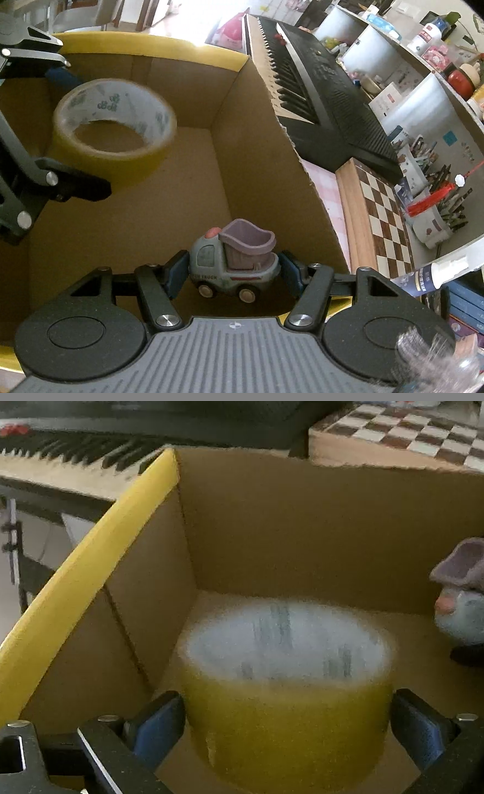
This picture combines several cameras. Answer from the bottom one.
The keyboard at (155, 406): more than 40 inches from the lens or not? Answer: No.
In this photo, does the box at (331, 527) lie less than 5 inches from the point the shot was taken from? Answer: No.
What is the distance between the camera and the toy truck at (479, 592)? (in inches) Answer: Roughly 7.2 inches.
whether pixel (42, 701) is farther from the viewer than pixel (225, 509) Answer: No.
What's the camera's distance to pixel (143, 442)? (in inches) Answer: Roughly 19.9 inches.
